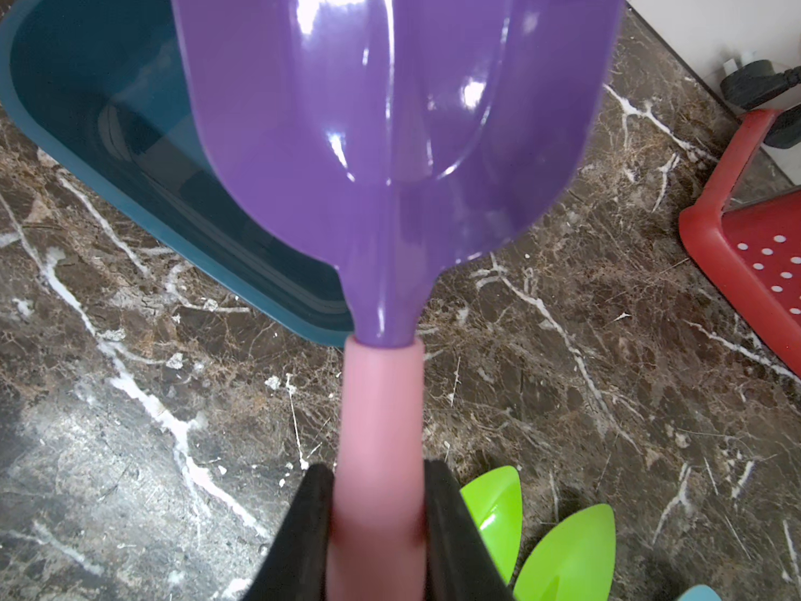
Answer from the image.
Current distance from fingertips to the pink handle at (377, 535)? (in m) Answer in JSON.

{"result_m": 0.023}

